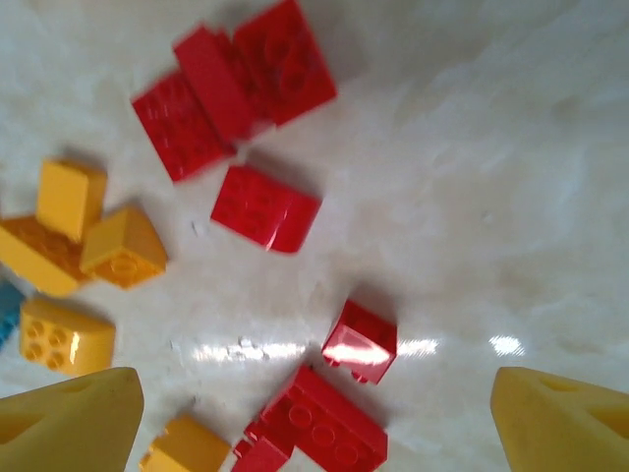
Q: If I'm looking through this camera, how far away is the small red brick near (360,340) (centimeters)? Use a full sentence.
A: Seen from the camera, the small red brick near (360,340) lies at a depth of 18.2 centimeters.
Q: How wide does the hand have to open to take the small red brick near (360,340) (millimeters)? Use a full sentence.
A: The real-world width of the small red brick near (360,340) is close to 32 millimeters.
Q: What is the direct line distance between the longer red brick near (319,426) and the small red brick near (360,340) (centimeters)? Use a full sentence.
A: The estimated distance from the small red brick near (360,340) to the longer red brick near (319,426) is 6.1 centimeters.
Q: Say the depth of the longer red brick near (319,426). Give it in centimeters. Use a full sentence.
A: Looking through the camera, the longer red brick near (319,426) is about 20.6 centimeters away.
